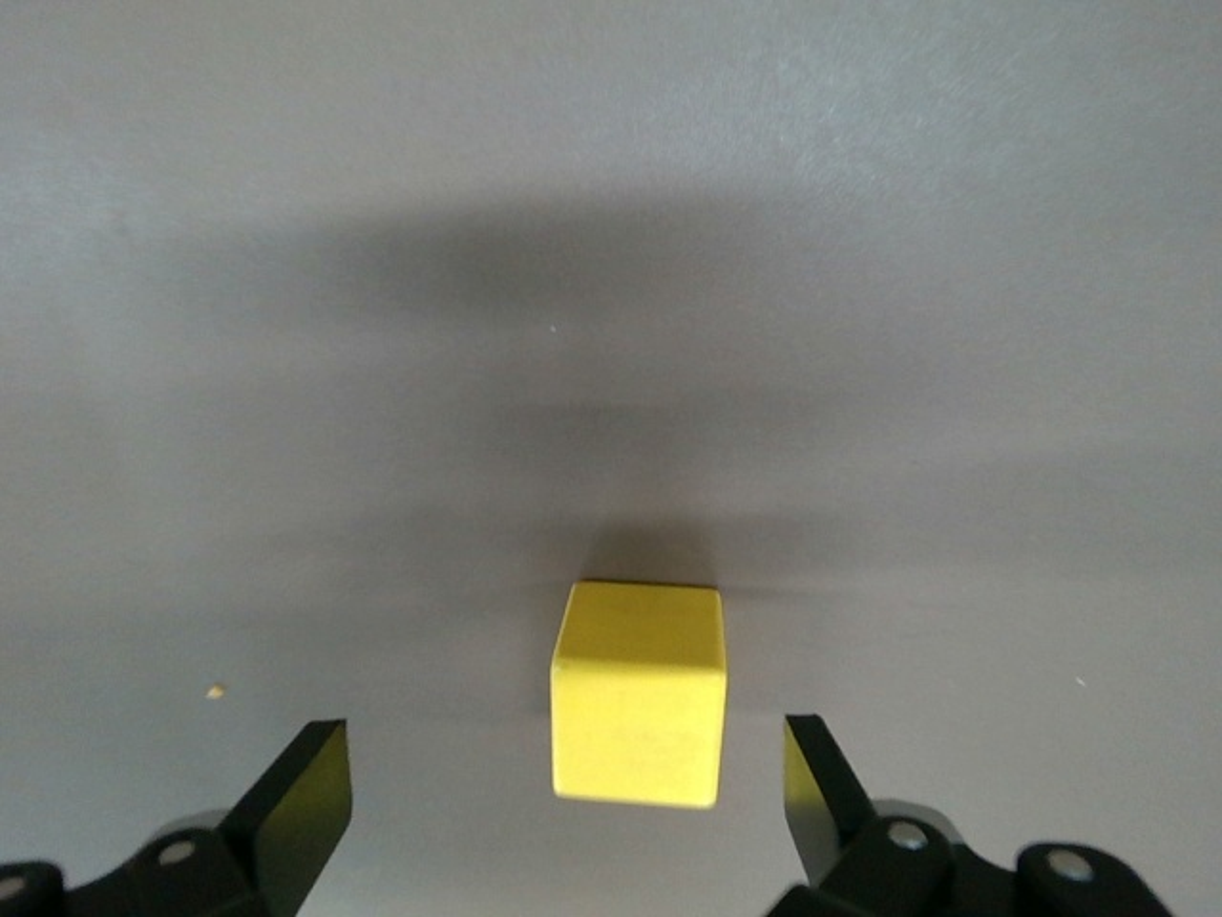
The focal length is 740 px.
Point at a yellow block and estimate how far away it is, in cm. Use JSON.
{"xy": [638, 692], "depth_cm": 20.9}
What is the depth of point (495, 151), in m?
0.208
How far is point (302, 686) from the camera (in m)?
0.281
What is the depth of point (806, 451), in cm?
23.1
